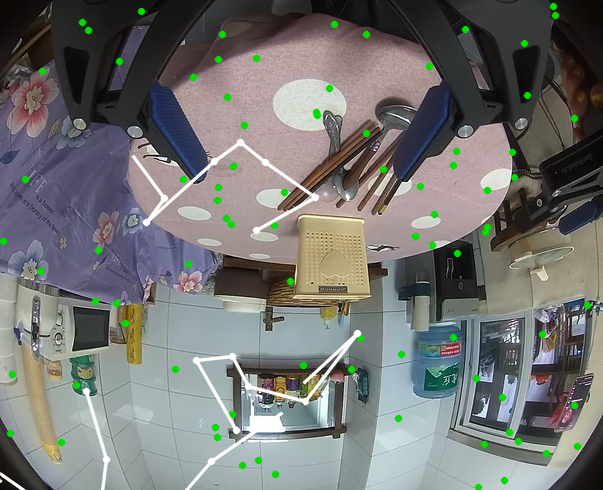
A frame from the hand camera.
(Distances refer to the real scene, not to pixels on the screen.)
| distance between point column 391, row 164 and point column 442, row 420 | 160.0 centimeters |
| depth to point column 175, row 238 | 84.7 centimeters |
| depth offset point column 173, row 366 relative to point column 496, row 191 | 85.1 centimeters |
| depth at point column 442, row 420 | 95.2 centimeters |
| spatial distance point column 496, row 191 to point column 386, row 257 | 47.5 centimeters |
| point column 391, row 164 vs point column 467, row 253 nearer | point column 391, row 164 |
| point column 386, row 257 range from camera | 74.4 centimeters |
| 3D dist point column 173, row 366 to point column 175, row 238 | 88.3 centimeters |
